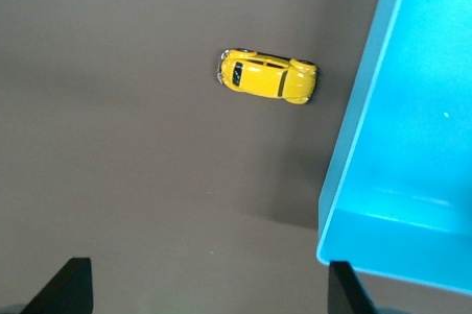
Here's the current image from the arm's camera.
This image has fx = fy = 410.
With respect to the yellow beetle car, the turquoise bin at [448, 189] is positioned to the right in the frame.
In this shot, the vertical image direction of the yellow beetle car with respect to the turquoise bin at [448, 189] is up.
